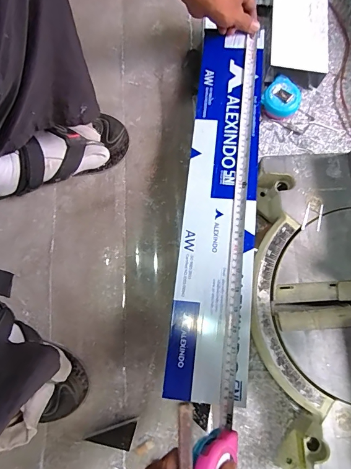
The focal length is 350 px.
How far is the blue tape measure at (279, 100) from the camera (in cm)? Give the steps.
Edge pixels: (295, 84), (267, 116)
Actual size: about 7.6 cm
Apparent size = sqrt((295 - 267)^2 + (116 - 84)^2) = 43 px
Distance from the camera = focal length * actual size / apparent size = 350 * 7.6 / 43 = 61.9 cm
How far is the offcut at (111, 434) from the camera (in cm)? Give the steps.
Edge pixels: (84, 438), (133, 438)
Actual size: about 7.1 cm
Apparent size = 133 - 84 = 49 px
Distance from the camera = focal length * actual size / apparent size = 350 * 7.1 / 49 = 50.7 cm
